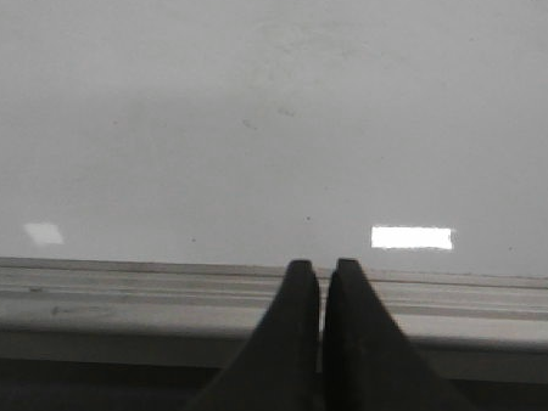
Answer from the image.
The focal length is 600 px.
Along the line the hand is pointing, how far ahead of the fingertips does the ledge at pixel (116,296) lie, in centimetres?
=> around 4 cm
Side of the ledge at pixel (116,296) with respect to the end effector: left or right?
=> left
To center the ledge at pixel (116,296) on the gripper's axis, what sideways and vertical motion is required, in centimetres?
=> 6 cm to the left, then 3 cm down
